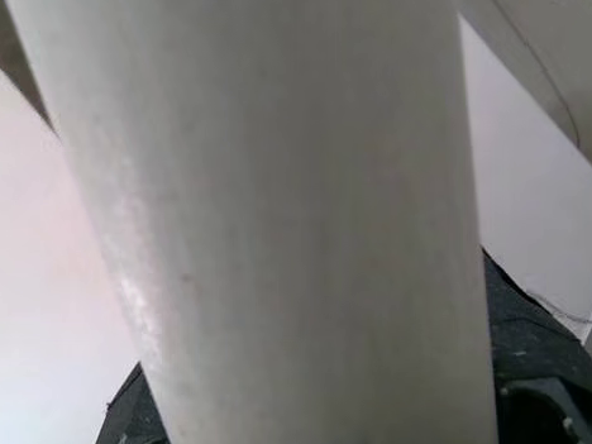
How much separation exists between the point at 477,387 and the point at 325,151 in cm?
3.2

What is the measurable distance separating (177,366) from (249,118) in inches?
1.13

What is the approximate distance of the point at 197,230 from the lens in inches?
2.05

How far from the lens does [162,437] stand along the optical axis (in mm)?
62

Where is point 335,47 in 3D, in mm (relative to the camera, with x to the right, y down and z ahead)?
(4, -16, 47)

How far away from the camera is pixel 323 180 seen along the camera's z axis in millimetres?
50

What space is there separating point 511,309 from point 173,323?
0.148ft

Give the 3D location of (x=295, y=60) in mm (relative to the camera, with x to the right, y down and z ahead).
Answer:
(0, -15, 47)

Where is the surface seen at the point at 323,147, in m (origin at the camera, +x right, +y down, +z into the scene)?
(0.003, -0.007, 0.049)

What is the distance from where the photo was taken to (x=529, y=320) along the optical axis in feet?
0.224

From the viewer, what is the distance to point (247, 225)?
0.167 feet

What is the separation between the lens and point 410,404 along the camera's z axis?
5.6 centimetres

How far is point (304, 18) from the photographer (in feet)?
0.151

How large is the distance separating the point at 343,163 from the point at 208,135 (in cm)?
1.3

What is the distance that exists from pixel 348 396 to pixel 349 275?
0.013m

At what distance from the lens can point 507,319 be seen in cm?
6.8

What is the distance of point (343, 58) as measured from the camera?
0.048 meters
